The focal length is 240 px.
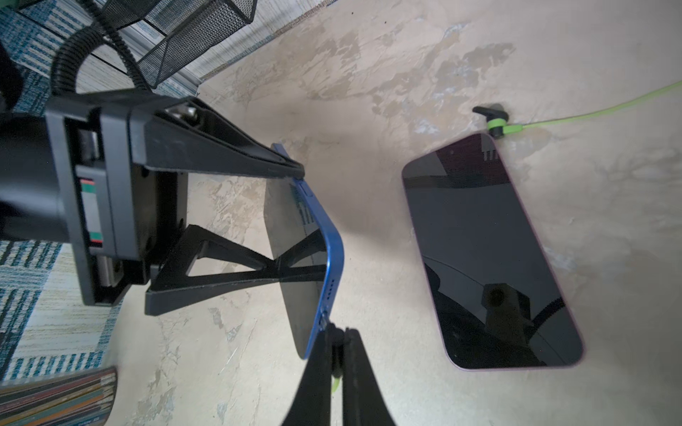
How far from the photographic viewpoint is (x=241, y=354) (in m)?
0.27

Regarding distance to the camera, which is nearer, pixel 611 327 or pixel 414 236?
pixel 611 327

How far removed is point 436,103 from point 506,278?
15.4 centimetres

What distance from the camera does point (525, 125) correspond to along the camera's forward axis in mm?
180

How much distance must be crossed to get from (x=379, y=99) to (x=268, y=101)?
0.700ft

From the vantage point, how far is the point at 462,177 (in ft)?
0.61

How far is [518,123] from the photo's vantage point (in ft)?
0.60

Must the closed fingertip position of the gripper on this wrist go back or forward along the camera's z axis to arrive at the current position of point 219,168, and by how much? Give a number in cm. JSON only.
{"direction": "forward", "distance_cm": 2.5}

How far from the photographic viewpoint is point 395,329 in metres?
0.19

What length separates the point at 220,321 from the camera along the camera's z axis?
0.30 metres

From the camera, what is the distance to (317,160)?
0.954 feet

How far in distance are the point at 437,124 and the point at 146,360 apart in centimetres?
50.9

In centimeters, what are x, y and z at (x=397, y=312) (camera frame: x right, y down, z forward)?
(4.8, 7.5, 19.1)

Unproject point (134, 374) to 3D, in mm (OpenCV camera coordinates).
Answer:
(-320, 242, 378)

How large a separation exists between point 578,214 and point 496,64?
0.13 m

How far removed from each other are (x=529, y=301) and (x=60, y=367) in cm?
76.9

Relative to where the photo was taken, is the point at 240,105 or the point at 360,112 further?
the point at 240,105

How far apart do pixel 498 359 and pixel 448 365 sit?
0.03 metres

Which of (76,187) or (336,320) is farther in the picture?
(336,320)

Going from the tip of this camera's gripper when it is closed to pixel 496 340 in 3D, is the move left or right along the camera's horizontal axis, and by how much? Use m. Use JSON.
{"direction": "right", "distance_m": 0.099}

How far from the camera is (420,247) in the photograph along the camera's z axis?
7.46 inches

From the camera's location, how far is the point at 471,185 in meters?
0.18

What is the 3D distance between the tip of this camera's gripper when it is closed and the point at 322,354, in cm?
1.8

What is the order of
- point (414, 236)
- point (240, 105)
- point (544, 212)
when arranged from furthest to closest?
point (240, 105), point (414, 236), point (544, 212)

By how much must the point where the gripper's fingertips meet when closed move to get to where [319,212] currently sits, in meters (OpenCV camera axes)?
(-0.010, -0.050, 0.032)

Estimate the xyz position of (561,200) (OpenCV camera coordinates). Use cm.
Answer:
(14.7, -0.6, 15.6)

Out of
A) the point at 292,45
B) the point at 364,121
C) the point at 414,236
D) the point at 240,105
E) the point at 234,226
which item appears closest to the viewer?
the point at 414,236
